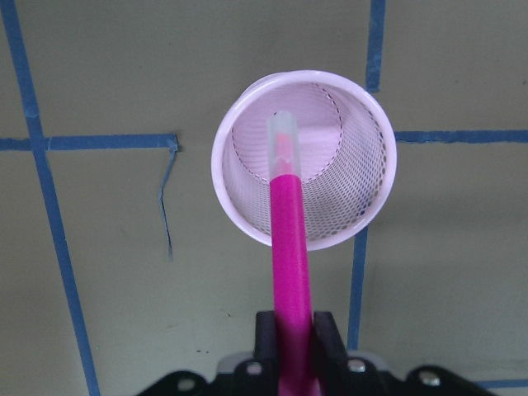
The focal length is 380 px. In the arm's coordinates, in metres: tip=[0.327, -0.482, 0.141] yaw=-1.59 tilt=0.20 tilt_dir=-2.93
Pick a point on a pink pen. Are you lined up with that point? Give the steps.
Pink pen: at (298, 381)
Going straight down, the gripper lands at: (293, 336)
Error right in the image ≈ -0.001 m
Error up in the image ≈ -0.003 m
Image right, in the arm's axes = (cos(yaw), sin(yaw)) = (cos(-1.59), sin(-1.59)) = (-0.019, -1.000)
Image up, in the arm's axes = (-sin(yaw), cos(yaw)) = (1.000, -0.019)
Move = error right × image right + error up × image up = -0.001 × (-0.019, -1.000) + (-0.003) × (1.000, -0.019) = (-0.003, 0.001) m
Target = tip + move = (0.327, -0.482) + (-0.003, 0.001) = (0.324, -0.481) m
Length of the move = √((-0.003)² + 0.001²) = 0.003 m
Lined up (within 0.02 m)? 0.003 < 0.02, so yes
